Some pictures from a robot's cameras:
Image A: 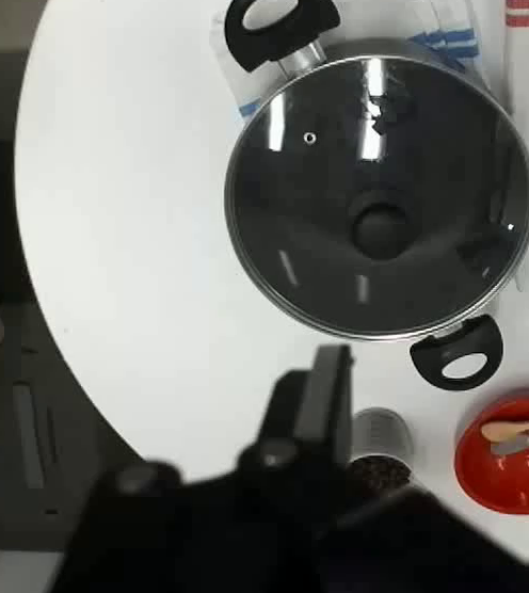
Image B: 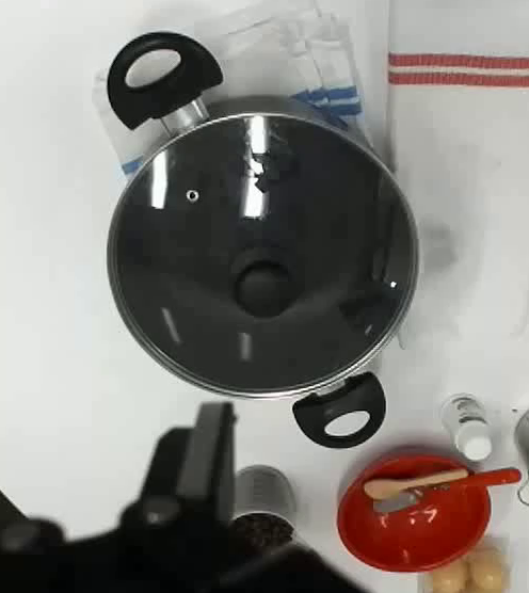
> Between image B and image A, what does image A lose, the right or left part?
Right
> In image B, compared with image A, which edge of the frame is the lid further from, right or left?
Right
